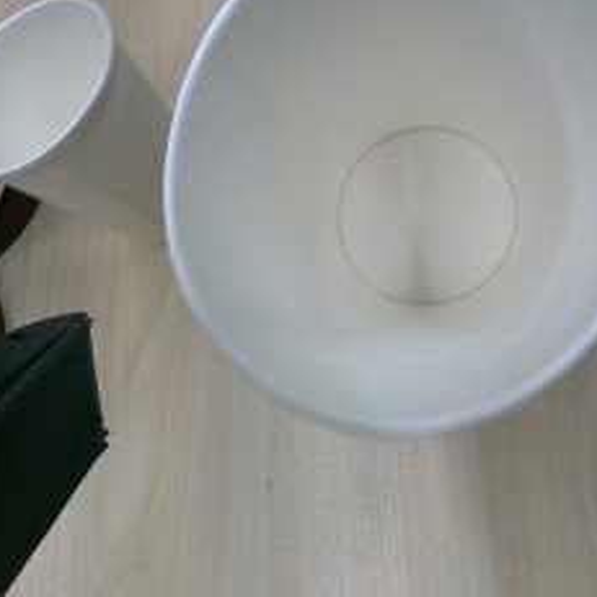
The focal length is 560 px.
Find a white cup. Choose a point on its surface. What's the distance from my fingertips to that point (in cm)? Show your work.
Where the fingertips would meet: at (373, 324), depth ≈ 11.4 cm
White cup: at (68, 73), depth ≈ 22.1 cm
Ahead = object depth − fingertip depth = 22.1 − 11.4 = 10.7 cm
Right of the fingertips ≈ -11.2 cm
Down from the fingertips ≈ -9.2 cm
Distance = √(ahead² + right² + down²) = √(10.7² + (-11.2)² + (-9.2)²) = 18.0 cm
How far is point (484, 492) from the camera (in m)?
0.192
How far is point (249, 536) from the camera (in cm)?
21.3
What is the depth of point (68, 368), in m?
0.079
